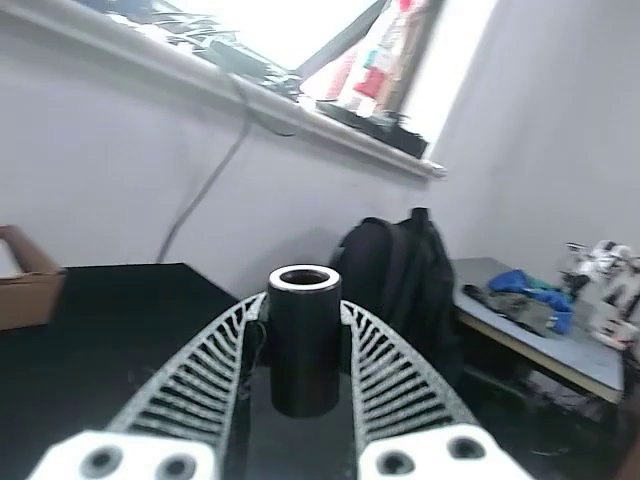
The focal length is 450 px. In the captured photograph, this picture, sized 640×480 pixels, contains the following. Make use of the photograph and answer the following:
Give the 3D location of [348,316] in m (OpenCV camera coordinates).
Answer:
(0.009, 0.023, 0.124)

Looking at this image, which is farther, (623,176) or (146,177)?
(623,176)

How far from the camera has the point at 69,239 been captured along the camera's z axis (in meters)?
0.516

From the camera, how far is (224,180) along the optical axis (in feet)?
2.198

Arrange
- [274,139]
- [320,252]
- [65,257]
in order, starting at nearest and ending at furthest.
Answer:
[65,257] < [274,139] < [320,252]

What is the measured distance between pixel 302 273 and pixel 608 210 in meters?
1.859

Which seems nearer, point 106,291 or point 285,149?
point 106,291

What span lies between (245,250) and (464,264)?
3.046ft

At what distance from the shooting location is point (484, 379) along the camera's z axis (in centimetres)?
89.6

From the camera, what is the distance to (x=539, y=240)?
1763 mm

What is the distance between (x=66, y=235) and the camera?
0.512 metres

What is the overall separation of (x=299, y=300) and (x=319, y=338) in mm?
12

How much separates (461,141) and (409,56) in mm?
330

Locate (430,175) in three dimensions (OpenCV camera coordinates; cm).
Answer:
(30.2, -15.2, 119.7)

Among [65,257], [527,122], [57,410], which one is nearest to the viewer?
[57,410]

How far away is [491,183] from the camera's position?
1.544 metres

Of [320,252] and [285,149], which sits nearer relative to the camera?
[285,149]

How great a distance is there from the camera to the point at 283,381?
12.0 cm

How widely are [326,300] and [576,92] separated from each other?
1.948 metres

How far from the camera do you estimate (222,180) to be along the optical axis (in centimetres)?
66.7

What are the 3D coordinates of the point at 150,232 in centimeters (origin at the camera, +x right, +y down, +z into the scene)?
(-21.7, -0.1, 59.8)

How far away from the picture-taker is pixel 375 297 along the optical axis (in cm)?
72.7

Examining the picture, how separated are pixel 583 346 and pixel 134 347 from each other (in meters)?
0.957
